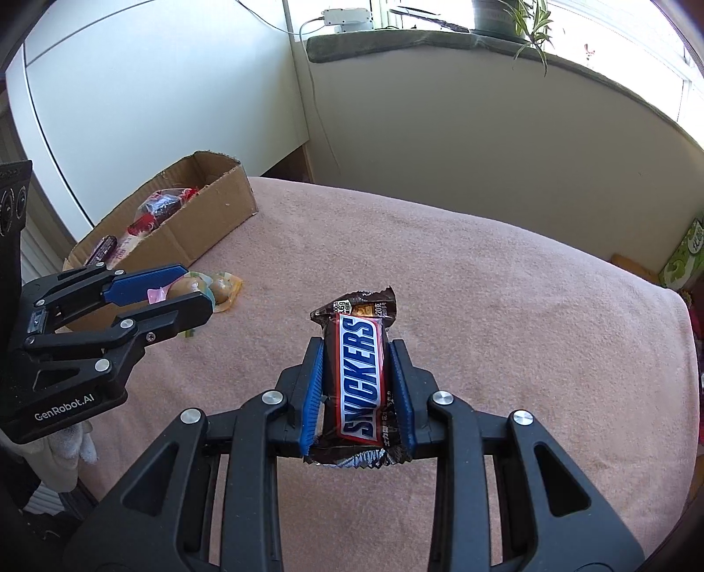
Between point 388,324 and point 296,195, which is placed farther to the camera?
point 296,195

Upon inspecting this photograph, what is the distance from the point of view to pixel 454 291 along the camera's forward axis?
19.6 cm

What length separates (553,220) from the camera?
0.542 meters

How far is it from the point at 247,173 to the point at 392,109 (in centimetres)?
38.3

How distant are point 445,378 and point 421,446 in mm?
100

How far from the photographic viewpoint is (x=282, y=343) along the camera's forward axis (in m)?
0.186

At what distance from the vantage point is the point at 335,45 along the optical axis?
1.568 ft

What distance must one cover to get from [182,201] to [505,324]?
316 mm

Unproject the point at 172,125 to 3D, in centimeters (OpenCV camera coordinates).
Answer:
(-33.9, -28.5, 36.4)

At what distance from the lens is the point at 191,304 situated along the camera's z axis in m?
0.120

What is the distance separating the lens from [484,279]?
0.649 feet

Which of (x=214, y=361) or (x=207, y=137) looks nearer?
(x=214, y=361)

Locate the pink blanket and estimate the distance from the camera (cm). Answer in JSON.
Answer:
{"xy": [484, 273], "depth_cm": 20.2}

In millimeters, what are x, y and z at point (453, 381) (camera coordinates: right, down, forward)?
(63, 65, 153)

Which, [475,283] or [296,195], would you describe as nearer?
[475,283]

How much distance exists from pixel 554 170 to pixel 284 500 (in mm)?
716

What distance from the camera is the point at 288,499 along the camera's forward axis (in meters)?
0.114

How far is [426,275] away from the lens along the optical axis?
209 millimetres
